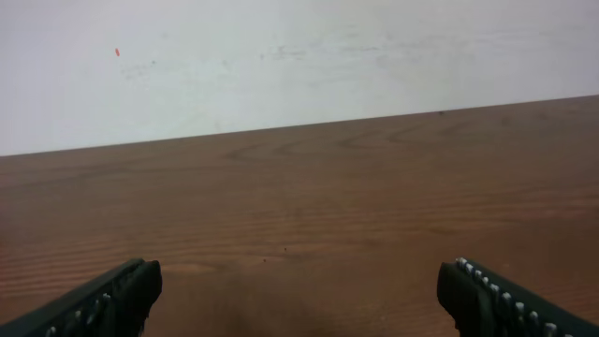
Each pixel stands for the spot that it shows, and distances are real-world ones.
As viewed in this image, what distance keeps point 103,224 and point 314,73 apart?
0.417 metres

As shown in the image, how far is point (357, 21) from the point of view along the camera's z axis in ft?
1.769

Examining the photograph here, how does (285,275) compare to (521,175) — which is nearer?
(285,275)

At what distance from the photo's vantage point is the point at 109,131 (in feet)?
1.851

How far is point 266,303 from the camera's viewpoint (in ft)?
0.892

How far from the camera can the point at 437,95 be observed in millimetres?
639

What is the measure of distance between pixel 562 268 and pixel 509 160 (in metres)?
0.220

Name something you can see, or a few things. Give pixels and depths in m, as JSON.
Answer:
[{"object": "pale wall", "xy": [299, 56], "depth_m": 0.554}]

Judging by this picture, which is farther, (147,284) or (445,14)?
(445,14)

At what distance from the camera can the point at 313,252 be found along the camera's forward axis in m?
0.323

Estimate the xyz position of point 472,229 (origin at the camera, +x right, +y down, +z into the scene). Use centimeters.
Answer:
(19.3, 6.9, 34.2)

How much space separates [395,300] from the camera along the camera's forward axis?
0.269m

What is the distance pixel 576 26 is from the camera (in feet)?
2.025

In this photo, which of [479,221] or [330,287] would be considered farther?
[479,221]

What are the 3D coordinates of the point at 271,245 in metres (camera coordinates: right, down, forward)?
(-0.033, 0.084, 0.333)

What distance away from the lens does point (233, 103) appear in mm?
577

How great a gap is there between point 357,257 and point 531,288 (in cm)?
15.7

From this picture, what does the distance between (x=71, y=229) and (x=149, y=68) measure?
0.292 metres
